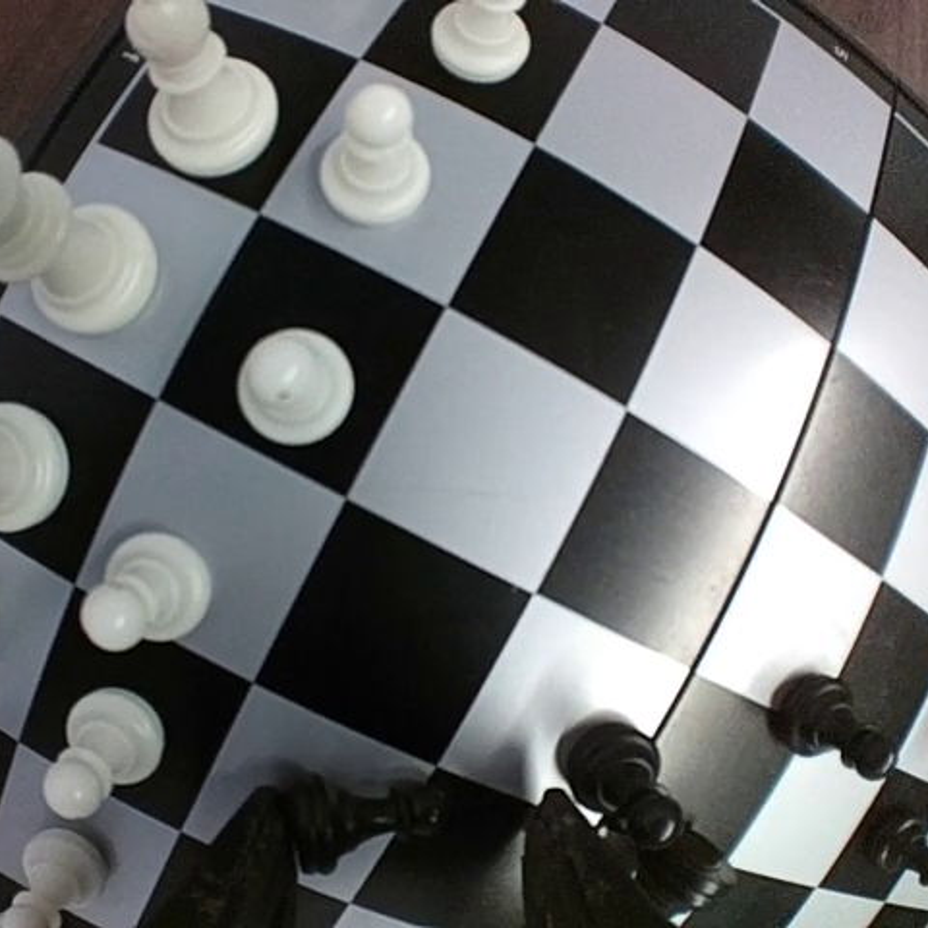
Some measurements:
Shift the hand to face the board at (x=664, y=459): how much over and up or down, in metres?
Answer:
0.039 meters to the right, 0.050 meters up
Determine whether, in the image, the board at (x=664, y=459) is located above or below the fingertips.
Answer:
above
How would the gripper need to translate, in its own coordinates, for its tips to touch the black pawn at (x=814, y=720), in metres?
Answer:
0.070 meters to the right, 0.011 meters up, 0.005 meters forward
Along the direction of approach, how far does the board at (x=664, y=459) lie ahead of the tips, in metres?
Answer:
roughly 0.027 meters
